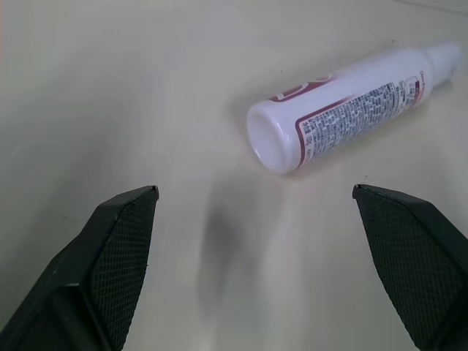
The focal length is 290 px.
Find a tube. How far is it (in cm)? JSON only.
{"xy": [344, 110], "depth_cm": 14.9}
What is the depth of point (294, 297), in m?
0.129
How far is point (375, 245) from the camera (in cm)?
8.9
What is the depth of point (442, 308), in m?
0.060
